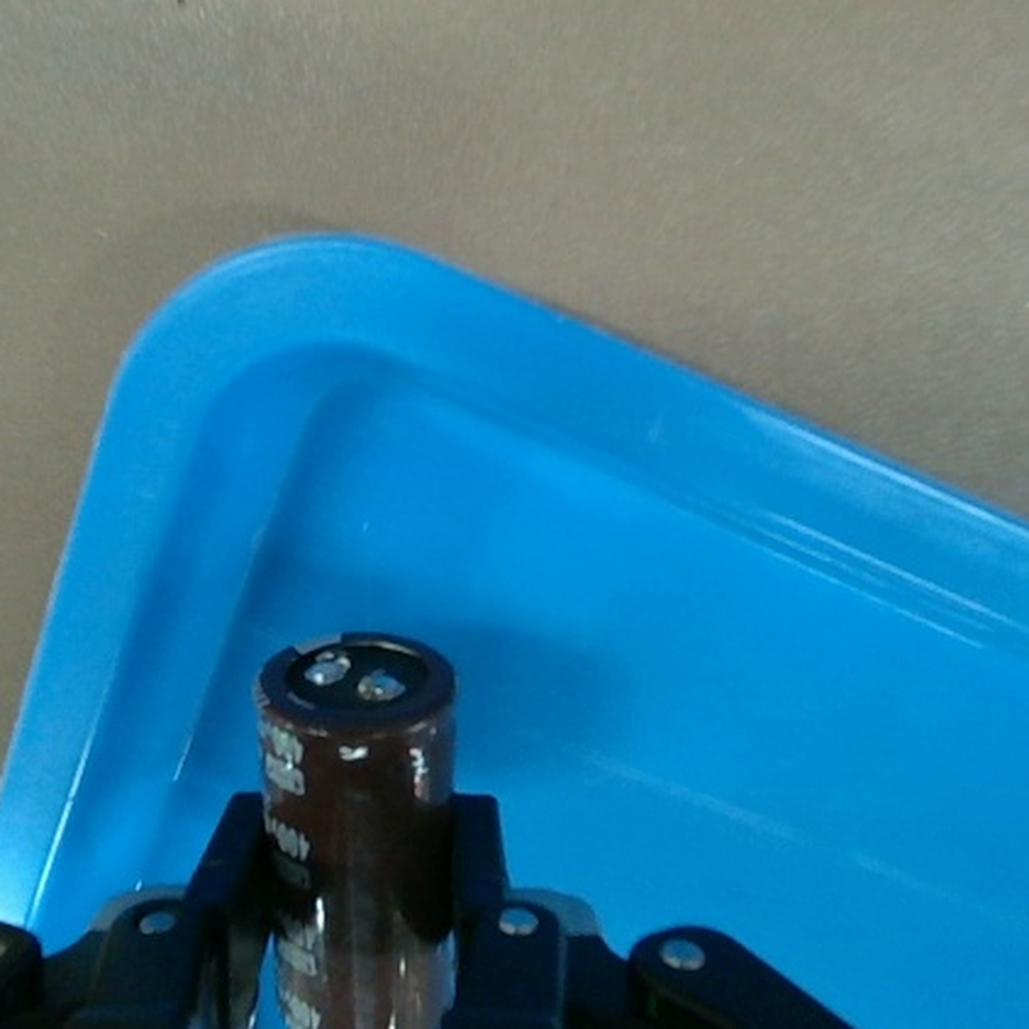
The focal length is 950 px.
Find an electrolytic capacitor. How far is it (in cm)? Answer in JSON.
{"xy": [357, 844], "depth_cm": 13.3}
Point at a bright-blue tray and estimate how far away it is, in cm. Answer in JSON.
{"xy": [132, 542], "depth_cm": 14.1}
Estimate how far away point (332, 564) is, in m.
0.170
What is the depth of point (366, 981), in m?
0.141
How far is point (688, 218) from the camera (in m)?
0.144
